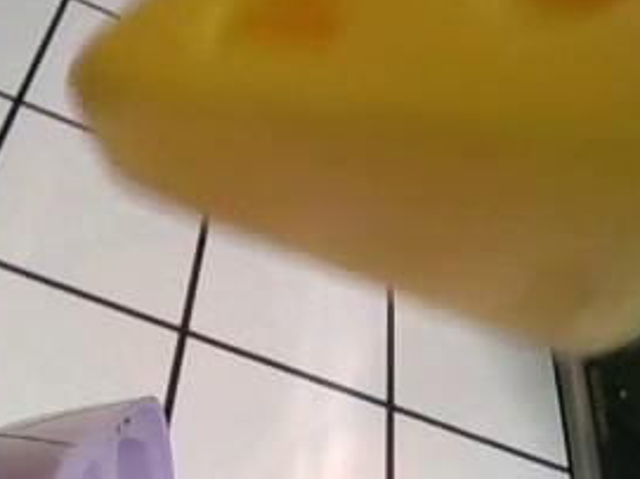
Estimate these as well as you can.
**Question:** Estimate depth: the surface at column 12, row 112. Answer in a sentence.
**Answer:** From the viewpoint of this photo, the surface at column 12, row 112 is 43.2 cm away.

**Question:** How distant is the surface at column 64, row 112 from the surface at column 430, row 362? Answer in a sentence.
**Answer:** A straight line from the surface at column 430, row 362 to the surface at column 64, row 112 would be 21.2 cm long.

**Question:** How big is the depth gap between the surface at column 430, row 362 and the surface at column 268, row 456? Answer in a sentence.
**Answer:** The additional distance from the camera to the surface at column 430, row 362, beyond the surface at column 268, row 456, is 8.2 cm.

**Question:** Depth reading at the surface at column 64, row 112? Answer in a sentence.
**Answer:** The camera sees the surface at column 64, row 112 at a depth of 44.7 cm.

**Question:** Tell me how far into the scene the surface at column 135, row 447 sits, measured from the camera. Answer in a sentence.
**Answer:** The surface at column 135, row 447 lies at roughly 7.9 cm from the camera.

**Question:** please estimate depth for the surface at column 1, row 187
Answer in a sentence.
**Answer:** The surface at column 1, row 187 sits 39.7 cm from the camera.

**Question:** Find the depth of the surface at column 532, row 421. Answer in a sentence.
**Answer:** In this image, the depth of the surface at column 532, row 421 is roughly 45.6 cm.

**Question:** So how far is the surface at column 12, row 112 from the surface at column 532, row 421? Answer in a sentence.
**Answer:** The distance from the surface at column 12, row 112 to the surface at column 532, row 421 is 28.8 cm.

